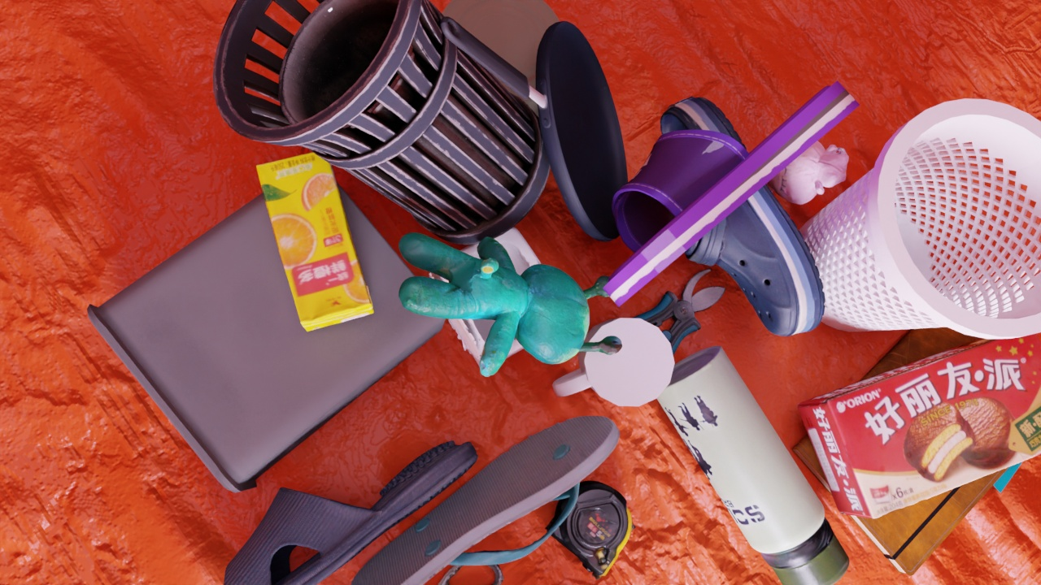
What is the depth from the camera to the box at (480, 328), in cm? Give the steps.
Opposite edges: (472, 244), (516, 353)
Actual size parallel to the image plane ≈ 10.3 cm
Size in pixels = √((516 − 472)² + (353 − 244)²) = 118 px
Focal length ≈ 750 px
Distance = focal length × actual size / size in pixels = 750 × 10.3 / 118 = 65.5 cm
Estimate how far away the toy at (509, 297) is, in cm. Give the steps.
Opposite edges: (402, 284), (606, 295)
Actual size parallel to the image plane ≈ 15.9 cm
Size in pixels = √((606 − 402)² + (295 − 284)²) = 204 px
Distance = focal length × actual size / size in pixels = 750 × 15.9 / 204 = 58.5 cm
